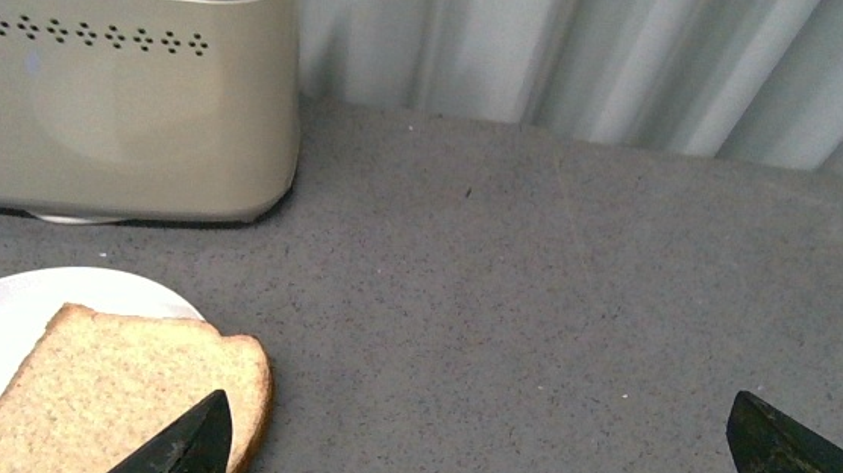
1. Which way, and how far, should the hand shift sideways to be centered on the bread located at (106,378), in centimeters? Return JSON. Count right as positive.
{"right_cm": -17.2}
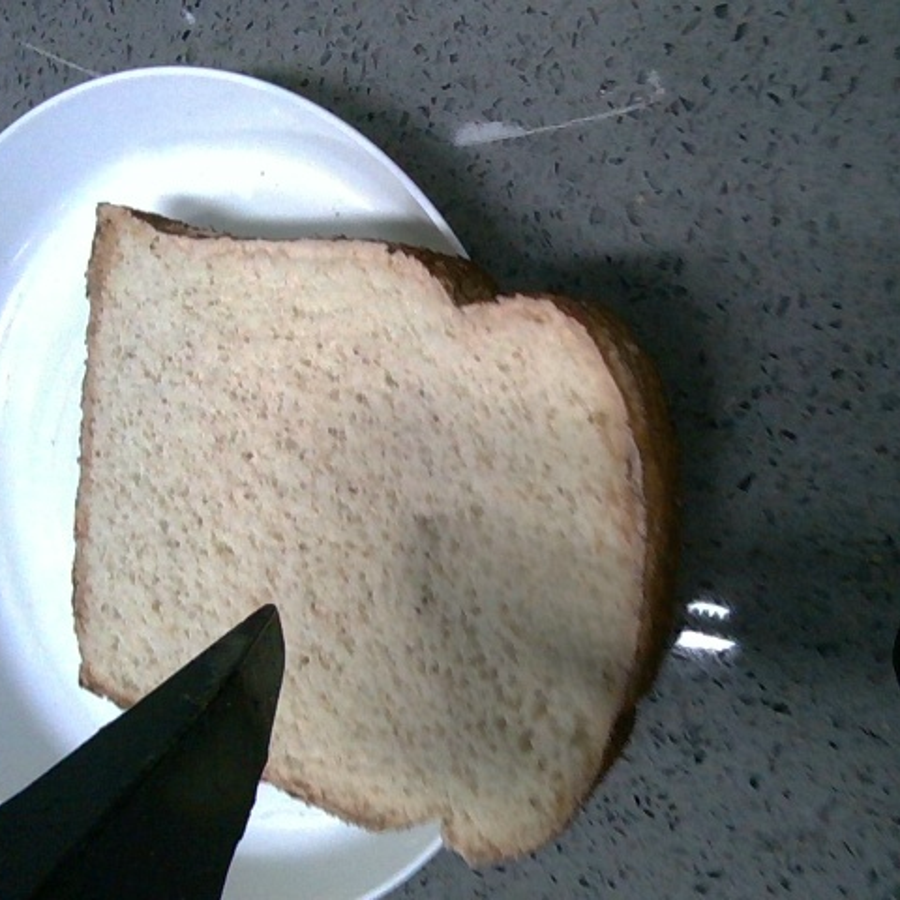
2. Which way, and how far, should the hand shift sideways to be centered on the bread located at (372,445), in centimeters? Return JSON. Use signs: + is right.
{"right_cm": -3.1}
